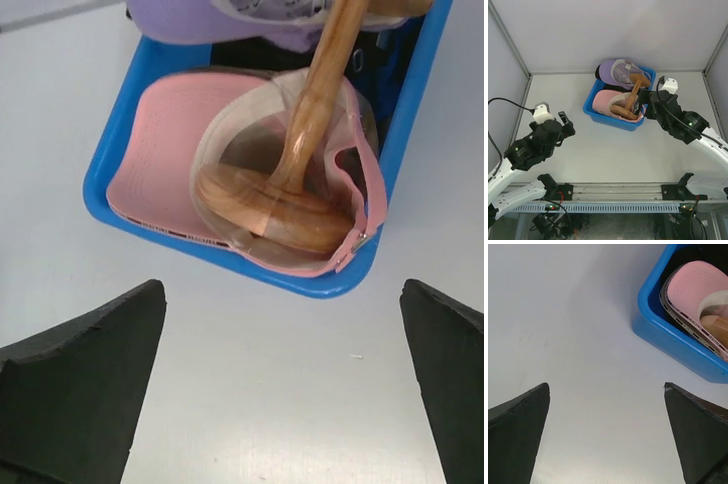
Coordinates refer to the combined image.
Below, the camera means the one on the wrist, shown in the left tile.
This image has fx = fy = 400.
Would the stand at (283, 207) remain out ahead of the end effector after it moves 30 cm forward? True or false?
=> false
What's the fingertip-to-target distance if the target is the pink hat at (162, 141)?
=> My estimate: 30.9 cm.
